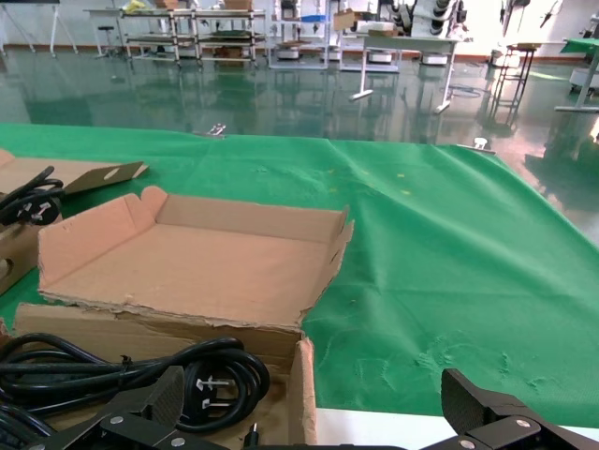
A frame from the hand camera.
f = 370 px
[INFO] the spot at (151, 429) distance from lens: 9.4 cm.
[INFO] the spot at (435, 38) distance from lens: 272.4 cm.
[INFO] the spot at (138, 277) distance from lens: 33.8 cm.
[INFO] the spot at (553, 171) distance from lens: 216.1 cm.
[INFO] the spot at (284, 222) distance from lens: 43.1 cm.
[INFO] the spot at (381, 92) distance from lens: 350.8 cm.
